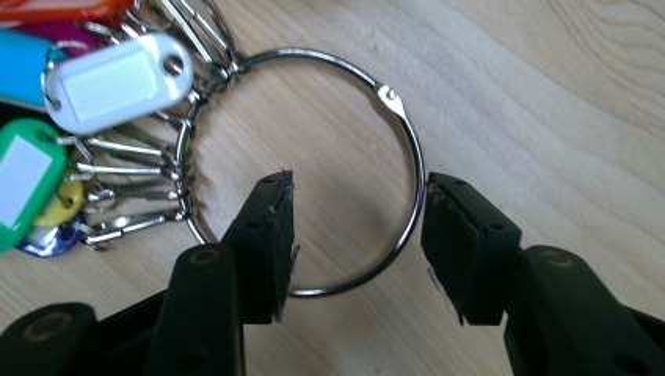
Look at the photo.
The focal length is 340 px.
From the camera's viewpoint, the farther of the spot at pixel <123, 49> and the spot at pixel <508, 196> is the spot at pixel <508, 196>.
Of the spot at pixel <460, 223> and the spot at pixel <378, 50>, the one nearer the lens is the spot at pixel <460, 223>.
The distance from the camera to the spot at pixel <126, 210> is 123 mm.
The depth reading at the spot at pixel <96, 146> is 113 mm.
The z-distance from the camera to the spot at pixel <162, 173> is 119 mm.
